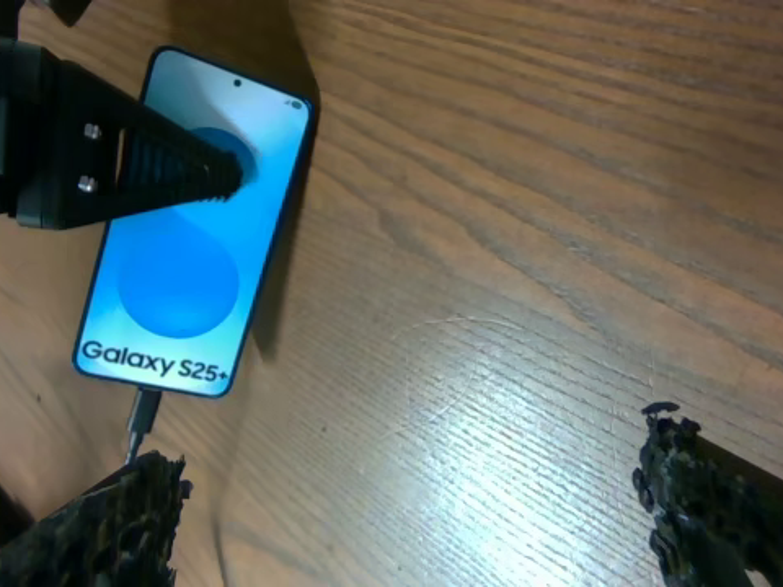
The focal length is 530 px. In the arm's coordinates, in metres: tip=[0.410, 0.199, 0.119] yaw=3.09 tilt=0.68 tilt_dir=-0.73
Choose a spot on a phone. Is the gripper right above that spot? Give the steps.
Phone: at (185, 253)
Going straight down, the gripper lands at: (566, 376)
Offset right in the picture ≈ -0.165 m
Offset up in the picture ≈ 0.049 m
Picture right, in the arm's axes = (cos(yaw), sin(yaw)) = (cos(3.09), sin(3.09)) = (-0.999, 0.052)
Picture up, in the arm's axes = (-sin(yaw), cos(yaw)) = (-0.052, -0.999)
Move = offset right × picture right + offset up × picture up = -0.165 × (-0.999, 0.052) + 0.049 × (-0.052, -0.999) = (0.162, -0.058) m
Target = tip + move = (0.410, 0.199) + (0.162, -0.058) = (0.572, 0.141) m
Length of the move = √(0.162² + (-0.058)²) = 0.172 m
Lined up (within 0.02 m)? 0.172 ≥ 0.02, so no
